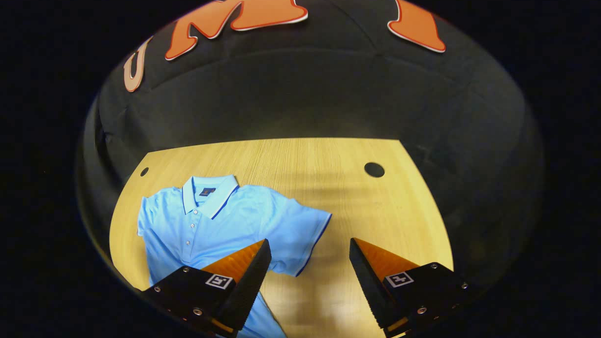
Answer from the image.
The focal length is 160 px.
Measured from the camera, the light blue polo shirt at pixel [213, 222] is 11.3 inches away.
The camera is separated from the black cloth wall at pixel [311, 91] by 12.9 inches.
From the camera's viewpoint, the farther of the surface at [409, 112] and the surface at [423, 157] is the surface at [423, 157].
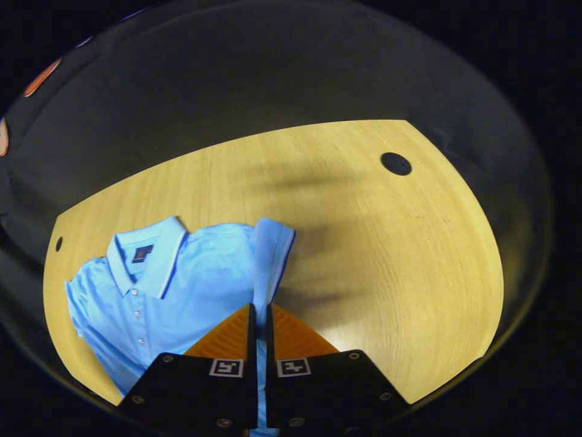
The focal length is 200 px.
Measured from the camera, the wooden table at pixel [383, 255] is 7.9 inches away.
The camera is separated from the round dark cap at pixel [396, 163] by 10.6 inches.
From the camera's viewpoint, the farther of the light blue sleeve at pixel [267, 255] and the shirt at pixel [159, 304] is the shirt.
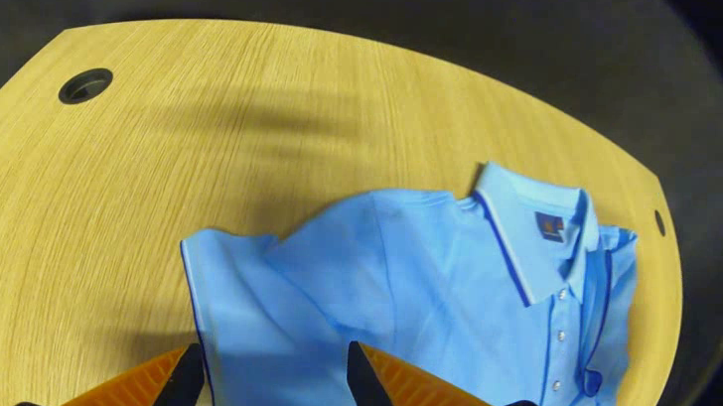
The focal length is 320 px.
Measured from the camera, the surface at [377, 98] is 9.7 inches away.
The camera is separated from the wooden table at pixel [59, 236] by 4.7 inches.
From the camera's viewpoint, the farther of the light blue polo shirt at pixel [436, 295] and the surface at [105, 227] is the light blue polo shirt at pixel [436, 295].
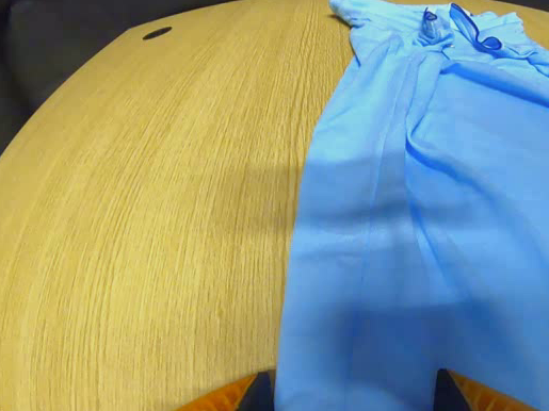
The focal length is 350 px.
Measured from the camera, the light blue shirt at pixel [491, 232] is 6.2 inches away.
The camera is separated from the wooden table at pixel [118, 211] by 9.3 inches.
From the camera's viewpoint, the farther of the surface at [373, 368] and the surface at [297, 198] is the surface at [297, 198].
